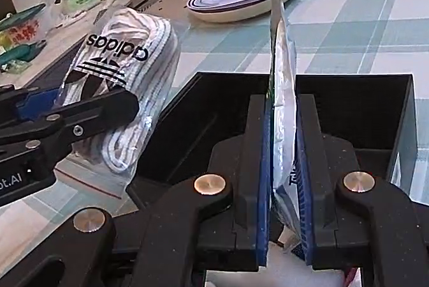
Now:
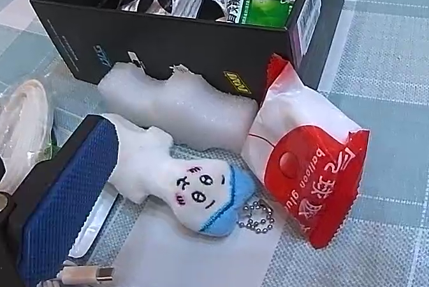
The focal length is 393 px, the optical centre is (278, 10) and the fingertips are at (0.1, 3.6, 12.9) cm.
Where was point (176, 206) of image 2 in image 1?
out of view
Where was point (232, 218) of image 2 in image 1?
out of view
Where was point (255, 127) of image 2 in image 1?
out of view
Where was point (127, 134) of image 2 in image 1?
out of view
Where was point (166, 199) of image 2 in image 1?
out of view
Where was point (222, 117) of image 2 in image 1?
out of view
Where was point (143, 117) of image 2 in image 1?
[234, 285]
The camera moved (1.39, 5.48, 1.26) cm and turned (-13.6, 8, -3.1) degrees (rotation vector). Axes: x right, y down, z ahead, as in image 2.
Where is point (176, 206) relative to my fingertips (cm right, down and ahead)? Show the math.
In image 1: out of view, so can't triangulate
Estimated depth: about 17.0 cm
Right of the camera: about -5.0 cm
Down from the camera: about 9.5 cm
Offset = (right, down, depth) - fingertips = (-5.0, 9.5, 17.0) - (0.1, 3.6, 12.9) = (-5.1, 5.9, 4.1) cm
Between the fingers? no
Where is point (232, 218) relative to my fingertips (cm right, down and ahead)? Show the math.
In image 1: out of view, so can't triangulate
Estimated depth: about 17.5 cm
Right of the camera: about -2.3 cm
Down from the camera: about 10.3 cm
Offset = (right, down, depth) - fingertips = (-2.3, 10.3, 17.5) - (0.1, 3.6, 12.9) = (-2.4, 6.7, 4.6) cm
Between the fingers? no
